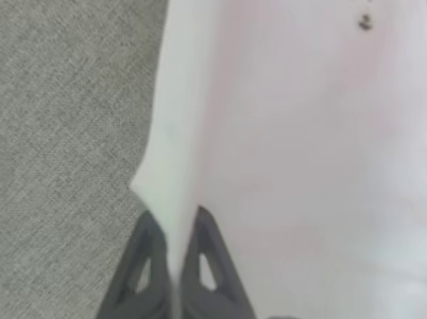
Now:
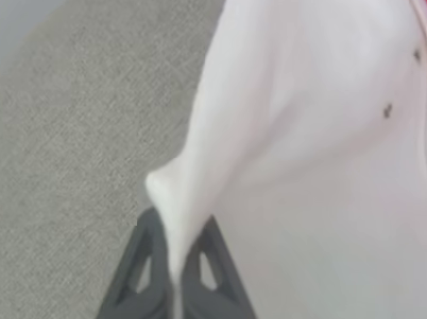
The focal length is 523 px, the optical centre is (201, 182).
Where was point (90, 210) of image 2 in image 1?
out of view
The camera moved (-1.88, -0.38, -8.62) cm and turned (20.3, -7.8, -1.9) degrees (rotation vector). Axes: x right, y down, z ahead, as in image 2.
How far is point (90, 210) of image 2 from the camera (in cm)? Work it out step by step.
Same point in image 1: out of view, so can't triangulate
Estimated depth ≈ 28.9 cm
